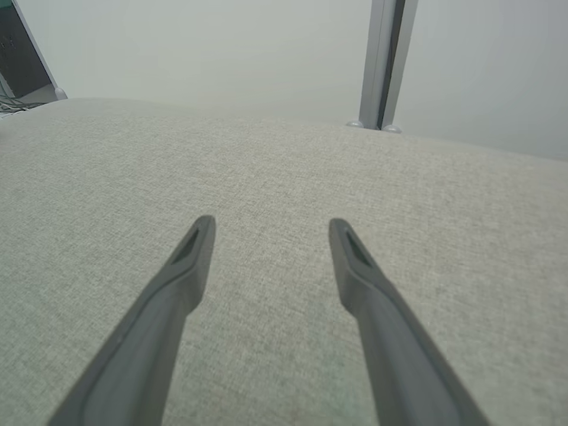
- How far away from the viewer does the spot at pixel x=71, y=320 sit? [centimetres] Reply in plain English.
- It's roughly 13.5 centimetres from the lens.
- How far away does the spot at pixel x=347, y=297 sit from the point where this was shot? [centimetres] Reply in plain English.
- The spot at pixel x=347, y=297 sits about 8.7 centimetres away.
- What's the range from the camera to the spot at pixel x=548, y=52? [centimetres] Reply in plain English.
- About 39.1 centimetres from the camera.
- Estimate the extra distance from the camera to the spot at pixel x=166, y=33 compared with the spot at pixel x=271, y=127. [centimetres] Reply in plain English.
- The spot at pixel x=166, y=33 sits 31.4 centimetres further back.
